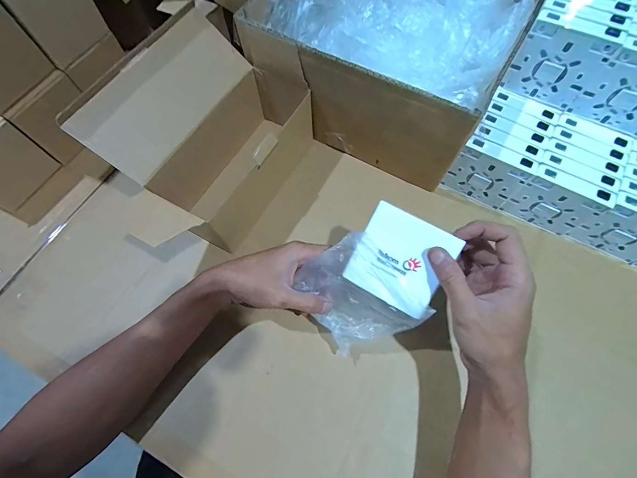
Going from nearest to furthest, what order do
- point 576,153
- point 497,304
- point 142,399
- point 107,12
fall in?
point 497,304
point 142,399
point 576,153
point 107,12

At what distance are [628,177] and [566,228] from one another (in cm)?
8.0

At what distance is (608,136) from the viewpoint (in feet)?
1.232

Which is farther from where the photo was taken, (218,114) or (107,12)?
(107,12)

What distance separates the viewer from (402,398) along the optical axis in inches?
13.43

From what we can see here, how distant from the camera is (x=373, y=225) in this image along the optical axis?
0.302 meters

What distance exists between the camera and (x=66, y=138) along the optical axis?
0.448 metres

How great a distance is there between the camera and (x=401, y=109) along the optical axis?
344mm

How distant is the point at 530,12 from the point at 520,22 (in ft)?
0.038

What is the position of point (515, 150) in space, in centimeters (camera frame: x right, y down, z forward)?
(23.4, -10.4, 36.9)

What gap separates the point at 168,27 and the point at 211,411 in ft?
1.434

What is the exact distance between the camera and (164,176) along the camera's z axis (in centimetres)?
36.5

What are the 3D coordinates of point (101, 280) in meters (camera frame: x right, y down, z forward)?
(-0.281, 0.053, 0.402)

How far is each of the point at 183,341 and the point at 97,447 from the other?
0.121 m

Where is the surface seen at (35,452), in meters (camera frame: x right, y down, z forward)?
(-0.242, 0.182, 0.267)

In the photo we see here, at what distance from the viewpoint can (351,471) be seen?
31.8 centimetres

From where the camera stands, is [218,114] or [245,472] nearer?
[245,472]

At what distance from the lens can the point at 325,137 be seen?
0.464 m

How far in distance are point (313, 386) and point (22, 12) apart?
21.10 inches

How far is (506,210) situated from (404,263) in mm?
230

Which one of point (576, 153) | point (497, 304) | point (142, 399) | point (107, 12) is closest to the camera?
point (497, 304)

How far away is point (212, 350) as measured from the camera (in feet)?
1.206
